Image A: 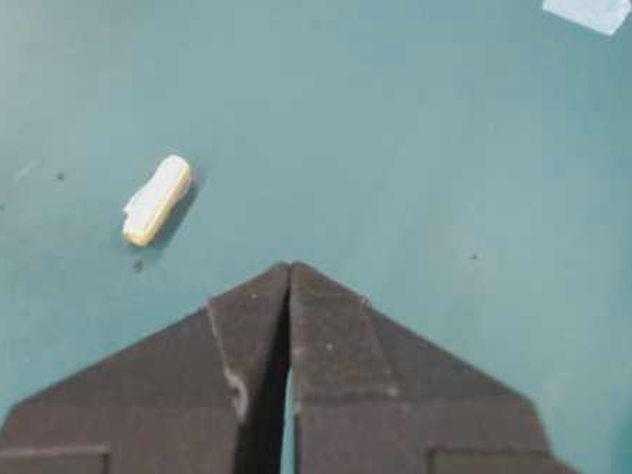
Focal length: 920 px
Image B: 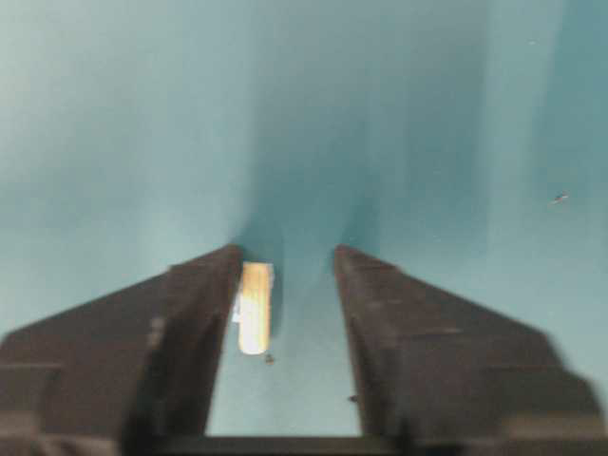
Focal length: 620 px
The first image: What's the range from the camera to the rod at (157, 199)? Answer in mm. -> 223
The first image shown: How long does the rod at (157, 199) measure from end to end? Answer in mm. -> 25
